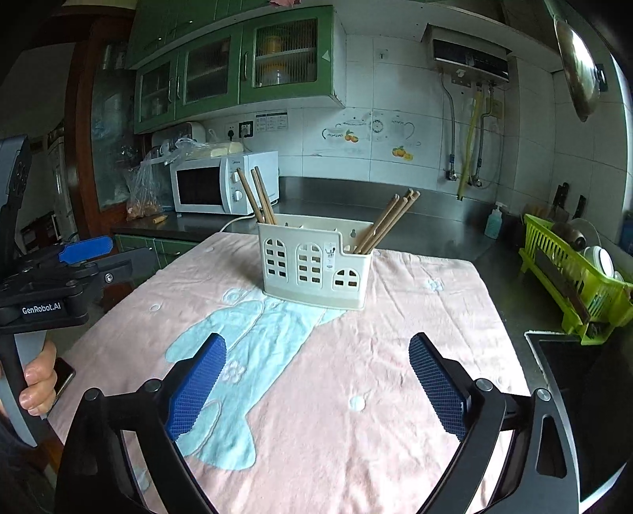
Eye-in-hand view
- How far is the pink towel near (x=356, y=395) to the white microwave near (x=224, y=183), in inches?
- 34.4 inches.
- What does the cream plastic utensil holder measure across, in inches?
- 7.5 inches.
- Taking depth into account, what's the distance between the soap bottle near (x=493, y=221) and the cream plastic utensil holder near (x=313, y=264), in inches?
- 35.6 inches.
- depth check: the cream plastic utensil holder vs the pink towel, which is farther
- The cream plastic utensil holder.
